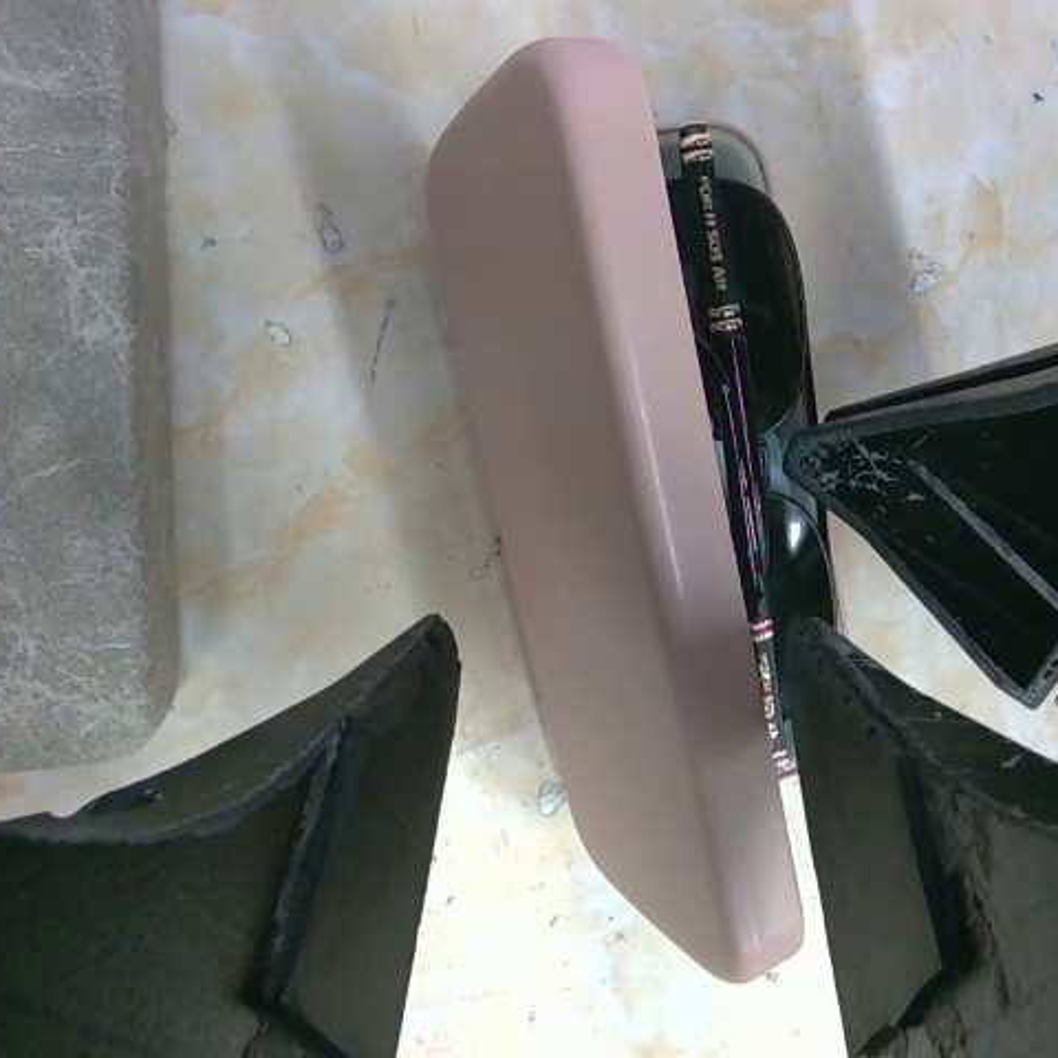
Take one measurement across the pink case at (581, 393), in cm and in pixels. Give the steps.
Real size ≈ 15.5 cm
Edges: (518, 52), (686, 951)
Apparent size = √((686 − 518)² + (951 − 52)²) = 915 px
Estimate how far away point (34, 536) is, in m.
0.149
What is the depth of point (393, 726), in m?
0.110
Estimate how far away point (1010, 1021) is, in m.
0.068
